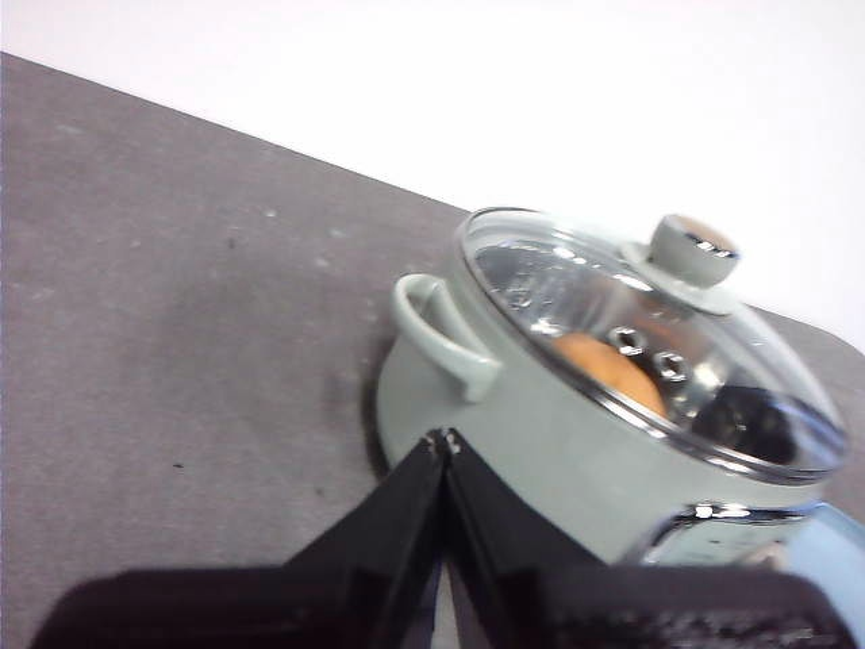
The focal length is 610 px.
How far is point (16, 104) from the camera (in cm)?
57.1
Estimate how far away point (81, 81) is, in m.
0.677
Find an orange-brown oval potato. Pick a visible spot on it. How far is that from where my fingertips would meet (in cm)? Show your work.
Where the fingertips would meet: pixel (447, 472), depth ~ 12.3 cm
Orange-brown oval potato: pixel (599, 358), depth ~ 36.6 cm
Forward = object depth - fingertip depth = 36.6 - 12.3 = 24.3 cm
Right of the fingertips ~ 9.2 cm
Down from the fingertips ~ -0.9 cm
Distance = sqrt(forward**2 + right**2 + down**2) = sqrt(24.3**2 + 9.2**2 + (-0.9)**2) = 26.0 cm
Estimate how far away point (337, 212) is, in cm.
65.6
